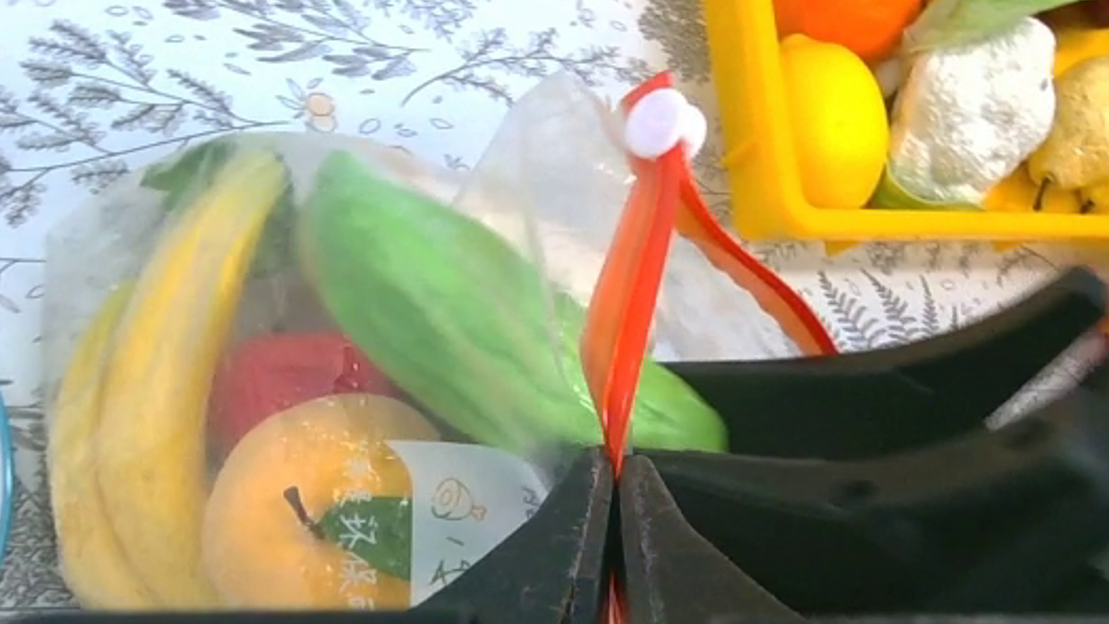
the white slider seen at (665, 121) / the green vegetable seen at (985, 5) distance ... 0.26 m
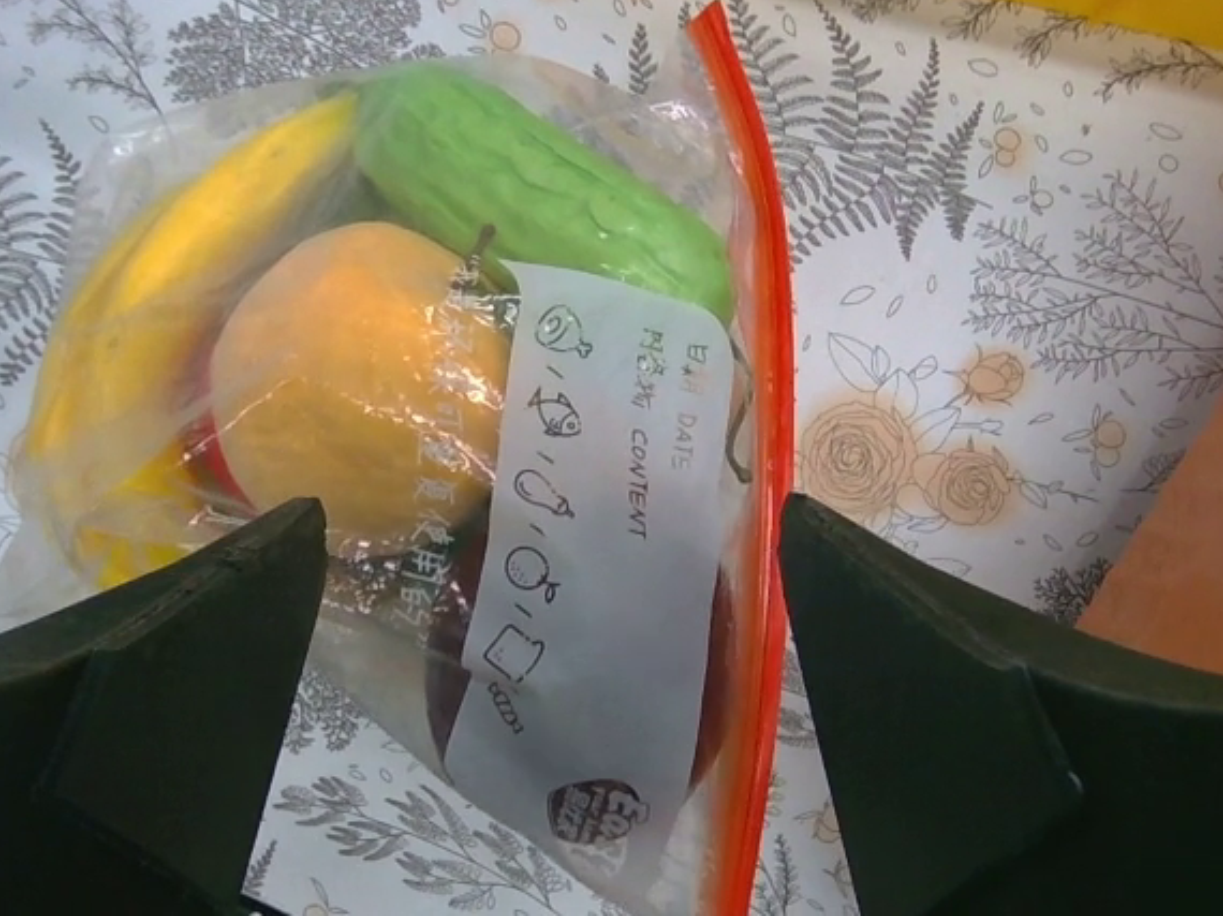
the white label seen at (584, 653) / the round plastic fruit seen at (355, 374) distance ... 0.07 m
